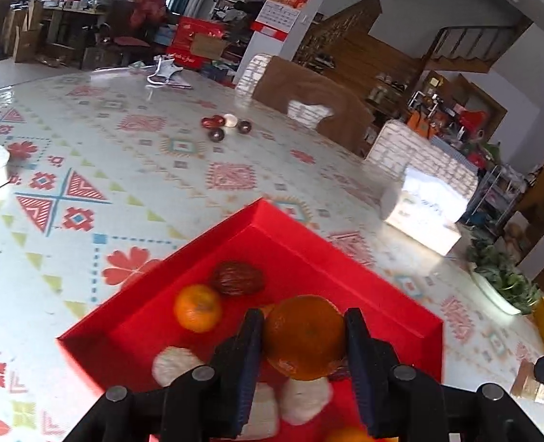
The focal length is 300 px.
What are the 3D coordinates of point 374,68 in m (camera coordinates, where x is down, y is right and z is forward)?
(-2.122, 1.341, 3.504)

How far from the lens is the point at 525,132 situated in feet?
10.918

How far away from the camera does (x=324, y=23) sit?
293.8cm

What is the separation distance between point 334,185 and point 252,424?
428mm

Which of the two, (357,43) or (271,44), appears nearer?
(271,44)

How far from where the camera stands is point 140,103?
1.566 feet

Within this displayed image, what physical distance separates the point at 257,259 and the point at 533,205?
417.9 centimetres

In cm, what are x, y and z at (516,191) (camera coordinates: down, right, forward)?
(-45.7, 322.3, 293.2)

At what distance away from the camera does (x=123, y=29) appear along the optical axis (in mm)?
2493

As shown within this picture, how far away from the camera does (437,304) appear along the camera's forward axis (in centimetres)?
33.9

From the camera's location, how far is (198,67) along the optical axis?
93.74 inches

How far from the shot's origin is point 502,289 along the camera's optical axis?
40.7 cm

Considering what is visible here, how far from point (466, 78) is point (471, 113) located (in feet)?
5.953

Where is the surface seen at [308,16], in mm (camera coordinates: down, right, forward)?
(-1885, 270, 2226)

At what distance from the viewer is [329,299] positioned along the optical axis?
27.0cm

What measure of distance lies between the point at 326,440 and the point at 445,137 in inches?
121.96

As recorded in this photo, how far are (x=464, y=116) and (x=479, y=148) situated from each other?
1.496 ft

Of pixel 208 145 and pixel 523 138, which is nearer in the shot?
pixel 208 145

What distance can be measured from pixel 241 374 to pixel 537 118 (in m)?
5.516

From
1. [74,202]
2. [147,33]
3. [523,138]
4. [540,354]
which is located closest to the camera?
[74,202]

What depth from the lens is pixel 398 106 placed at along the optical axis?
2.578 metres

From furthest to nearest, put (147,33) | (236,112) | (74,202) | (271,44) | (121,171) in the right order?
(147,33), (271,44), (236,112), (121,171), (74,202)

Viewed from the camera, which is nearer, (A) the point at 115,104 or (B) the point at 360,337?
(B) the point at 360,337
